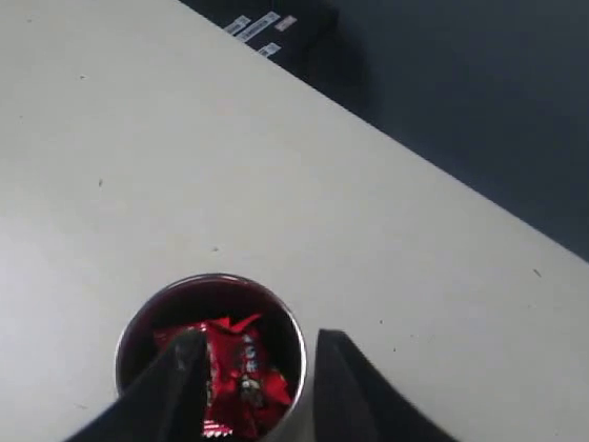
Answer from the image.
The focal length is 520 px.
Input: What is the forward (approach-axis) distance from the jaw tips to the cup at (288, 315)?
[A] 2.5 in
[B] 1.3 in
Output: [A] 2.5 in
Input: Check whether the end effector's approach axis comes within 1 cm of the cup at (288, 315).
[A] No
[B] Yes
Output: [A] No
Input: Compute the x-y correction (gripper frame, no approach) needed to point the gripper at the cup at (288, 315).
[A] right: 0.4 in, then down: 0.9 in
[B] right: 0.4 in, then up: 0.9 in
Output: [A] right: 0.4 in, then down: 0.9 in
